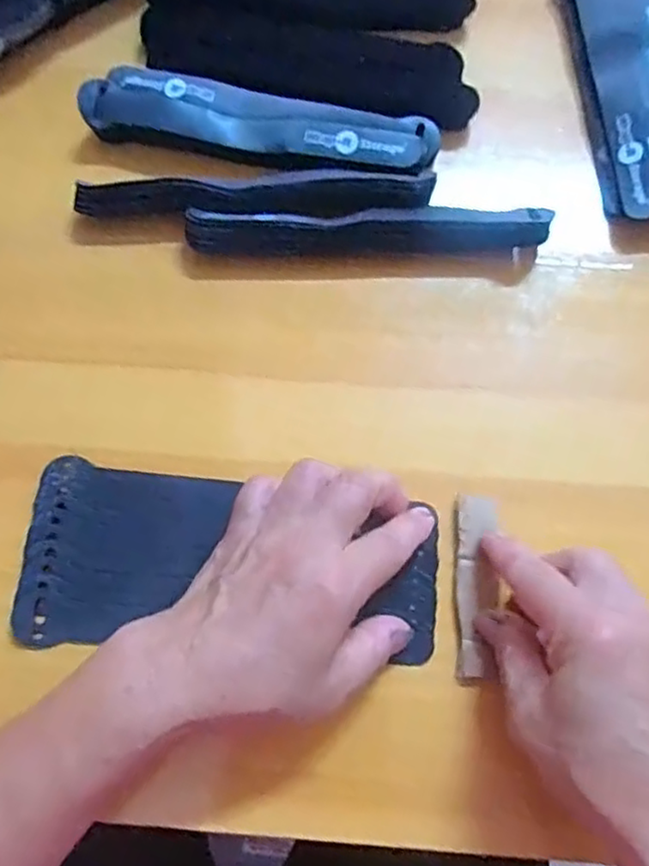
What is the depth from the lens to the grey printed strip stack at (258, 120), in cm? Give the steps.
Edge pixels: (77, 97), (438, 152)
True size across the view ≈ 21.1 cm
Size in pixels = √((438 - 77)² + (152 - 97)²) = 365 px
Focal length ≈ 680 px
Depth = focal length · true size / size in pixels = 680 · 21.1 / 365 = 39.3 cm
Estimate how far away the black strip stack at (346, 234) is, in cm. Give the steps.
Edge pixels: (184, 234), (550, 229)
True size across the view ≈ 20.7 cm
Size in pixels = √((550 - 184)² + (234 - 229)²) = 366 px
Depth = focal length · true size / size in pixels = 680 · 20.7 / 366 = 38.5 cm
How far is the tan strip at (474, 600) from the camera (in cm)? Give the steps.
Edge pixels: (477, 496), (477, 682)
True size across the view ≈ 9.0 cm
Size in pixels = 682 - 496 = 186 px
Depth = focal length · true size / size in pixels = 680 · 9.0 / 186 = 32.9 cm
